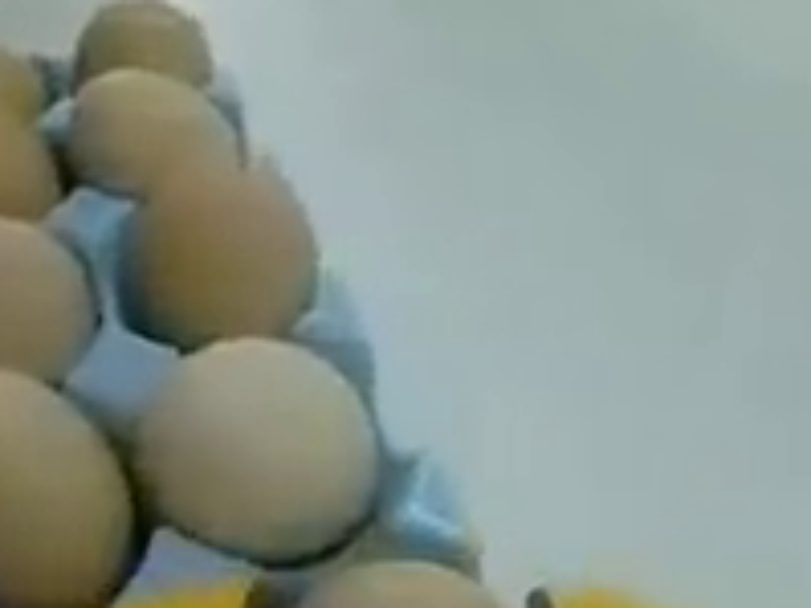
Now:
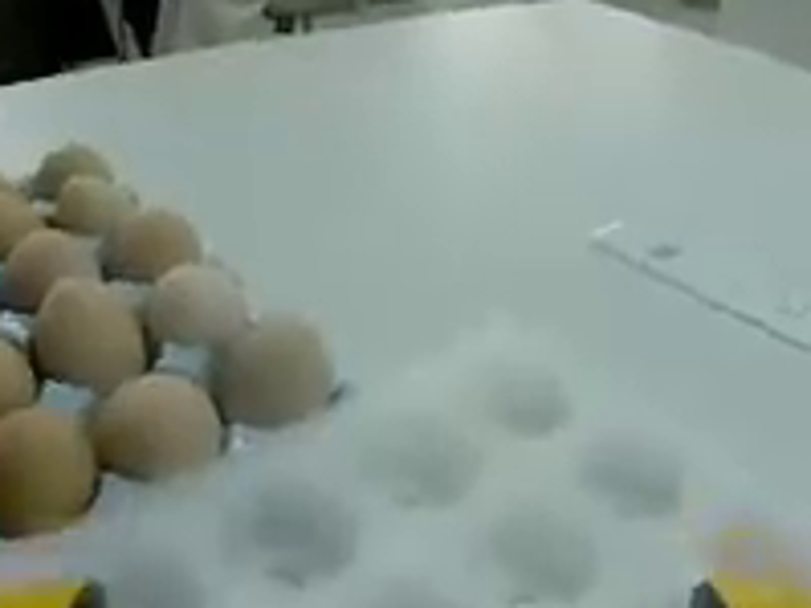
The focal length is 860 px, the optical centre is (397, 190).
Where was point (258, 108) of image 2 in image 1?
out of view
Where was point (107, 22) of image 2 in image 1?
out of view
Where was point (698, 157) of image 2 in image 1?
out of view
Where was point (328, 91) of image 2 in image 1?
out of view
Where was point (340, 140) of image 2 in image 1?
out of view
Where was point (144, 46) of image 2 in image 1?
out of view
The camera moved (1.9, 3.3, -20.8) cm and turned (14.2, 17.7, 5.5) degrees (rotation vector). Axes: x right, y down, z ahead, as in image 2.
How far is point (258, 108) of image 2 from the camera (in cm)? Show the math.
Same point in image 1: out of view, so can't triangulate
Estimated depth ≈ 65.0 cm
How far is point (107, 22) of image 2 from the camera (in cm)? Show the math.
Same point in image 1: out of view, so can't triangulate
Estimated depth ≈ 224.3 cm
